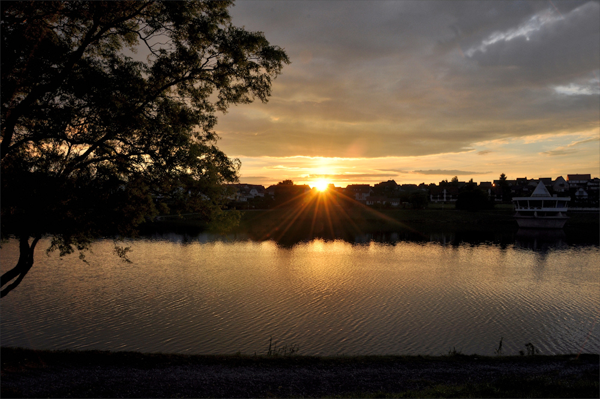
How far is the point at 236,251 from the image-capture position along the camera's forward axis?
54.4m

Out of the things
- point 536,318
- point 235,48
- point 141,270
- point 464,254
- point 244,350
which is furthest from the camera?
point 464,254

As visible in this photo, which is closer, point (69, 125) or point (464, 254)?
point (69, 125)

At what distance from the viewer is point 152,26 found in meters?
15.8

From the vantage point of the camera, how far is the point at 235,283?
34.1 metres

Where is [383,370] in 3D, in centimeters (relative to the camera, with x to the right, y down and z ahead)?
(369, 758, 1581)

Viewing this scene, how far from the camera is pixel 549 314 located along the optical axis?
26.4 m

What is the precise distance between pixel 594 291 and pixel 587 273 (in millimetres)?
9922

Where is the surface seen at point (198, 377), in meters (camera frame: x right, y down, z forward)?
(-4.11, 7.23, 14.46)

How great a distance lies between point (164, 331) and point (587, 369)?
2209 cm

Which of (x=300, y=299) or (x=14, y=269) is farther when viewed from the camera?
(x=300, y=299)

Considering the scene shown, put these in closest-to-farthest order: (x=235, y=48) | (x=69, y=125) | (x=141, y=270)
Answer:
1. (x=69, y=125)
2. (x=235, y=48)
3. (x=141, y=270)

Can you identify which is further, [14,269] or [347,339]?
[347,339]

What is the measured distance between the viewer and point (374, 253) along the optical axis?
5438 centimetres

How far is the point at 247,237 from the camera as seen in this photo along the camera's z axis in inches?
2879

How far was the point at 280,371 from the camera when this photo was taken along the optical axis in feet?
50.5

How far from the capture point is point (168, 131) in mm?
15656

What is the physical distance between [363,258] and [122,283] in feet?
101

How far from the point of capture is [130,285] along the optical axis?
3288cm

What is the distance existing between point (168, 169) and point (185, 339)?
10.9 metres

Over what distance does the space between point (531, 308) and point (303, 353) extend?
1983 cm

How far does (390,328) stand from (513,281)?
70.4 feet

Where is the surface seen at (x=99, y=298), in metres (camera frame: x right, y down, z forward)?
(-16.09, 7.96, 28.53)
